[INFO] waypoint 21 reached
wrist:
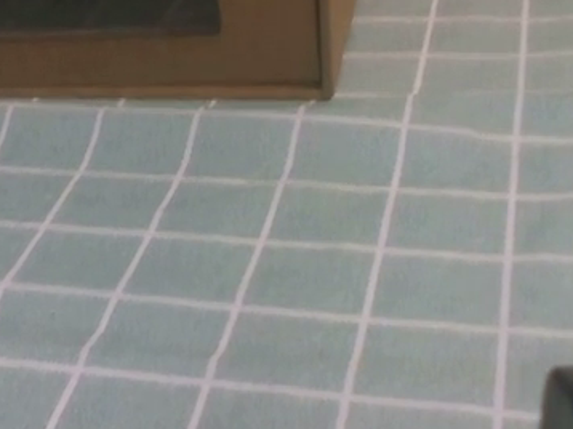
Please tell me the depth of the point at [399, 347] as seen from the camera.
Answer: 13.1 inches
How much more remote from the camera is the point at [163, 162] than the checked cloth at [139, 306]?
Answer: 3.1 inches
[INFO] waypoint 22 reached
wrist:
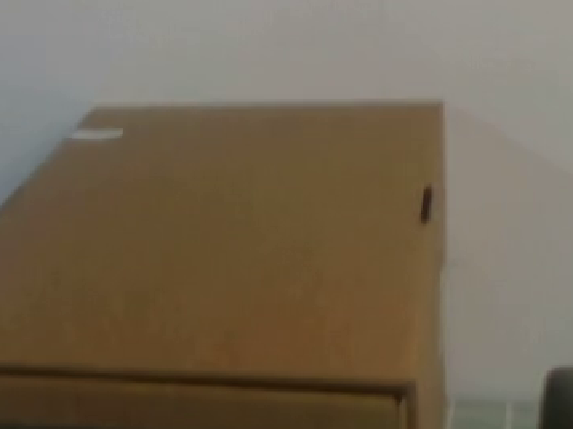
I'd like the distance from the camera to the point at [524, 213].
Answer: 30.0 inches
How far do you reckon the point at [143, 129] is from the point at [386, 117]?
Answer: 7.1 inches
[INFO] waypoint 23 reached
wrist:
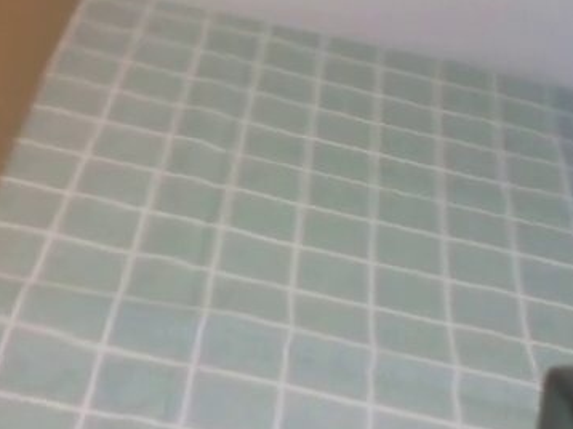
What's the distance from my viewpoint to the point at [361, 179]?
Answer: 26.2 inches
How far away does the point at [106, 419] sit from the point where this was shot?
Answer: 18.0 inches
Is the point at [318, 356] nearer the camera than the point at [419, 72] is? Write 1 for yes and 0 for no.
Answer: 1
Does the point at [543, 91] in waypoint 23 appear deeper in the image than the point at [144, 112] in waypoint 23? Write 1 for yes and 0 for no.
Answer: 1
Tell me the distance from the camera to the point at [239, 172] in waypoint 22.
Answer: 25.1 inches
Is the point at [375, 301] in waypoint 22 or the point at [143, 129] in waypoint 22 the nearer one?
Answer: the point at [375, 301] in waypoint 22
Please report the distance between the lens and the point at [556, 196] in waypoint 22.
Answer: 29.5 inches
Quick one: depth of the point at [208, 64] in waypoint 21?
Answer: 18.6 inches
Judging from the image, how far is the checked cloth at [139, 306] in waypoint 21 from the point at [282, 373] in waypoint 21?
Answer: 2.6 inches
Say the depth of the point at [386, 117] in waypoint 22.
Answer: 27.7 inches
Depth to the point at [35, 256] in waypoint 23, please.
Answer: 20.9 inches
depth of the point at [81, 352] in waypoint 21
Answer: 13.5 inches
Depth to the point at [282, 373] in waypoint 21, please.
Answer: 12.9 inches
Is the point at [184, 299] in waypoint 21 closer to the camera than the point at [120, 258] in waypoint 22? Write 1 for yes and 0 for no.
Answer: 1
